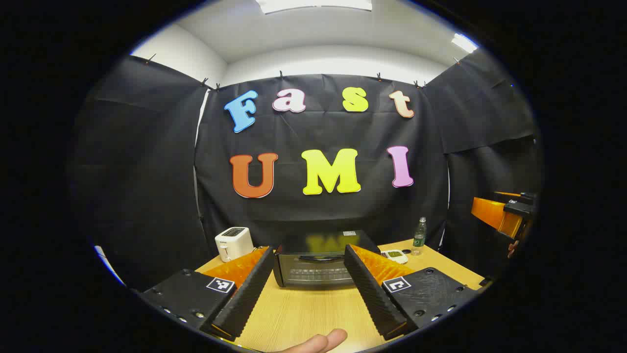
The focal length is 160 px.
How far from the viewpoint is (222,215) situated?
0.818 metres

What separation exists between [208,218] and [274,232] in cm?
44.9

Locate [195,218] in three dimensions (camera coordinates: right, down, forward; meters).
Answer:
(-0.717, 0.269, 0.751)

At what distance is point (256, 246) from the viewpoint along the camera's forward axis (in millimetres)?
808

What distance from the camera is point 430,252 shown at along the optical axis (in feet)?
1.615

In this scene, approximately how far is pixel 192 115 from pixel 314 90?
2.790 ft

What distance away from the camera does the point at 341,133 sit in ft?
2.858

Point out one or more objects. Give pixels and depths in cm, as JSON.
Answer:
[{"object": "white toaster", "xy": [233, 242], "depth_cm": 53.7}, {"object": "black electric oven", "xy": [316, 263], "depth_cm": 35.9}, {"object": "plastic bottle", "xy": [420, 236], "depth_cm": 50.5}]

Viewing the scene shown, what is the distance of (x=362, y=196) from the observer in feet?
2.699

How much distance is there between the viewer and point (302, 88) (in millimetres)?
889

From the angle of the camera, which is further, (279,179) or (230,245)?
(279,179)

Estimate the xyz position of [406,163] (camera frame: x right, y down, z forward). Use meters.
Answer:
(0.578, -0.121, 0.817)

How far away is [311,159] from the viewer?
0.844 meters

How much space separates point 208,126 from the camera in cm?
84.1

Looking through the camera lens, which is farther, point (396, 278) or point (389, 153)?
point (389, 153)

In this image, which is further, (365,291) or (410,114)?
(410,114)

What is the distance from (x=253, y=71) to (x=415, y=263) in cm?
179.6

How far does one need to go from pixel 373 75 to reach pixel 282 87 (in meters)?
0.751
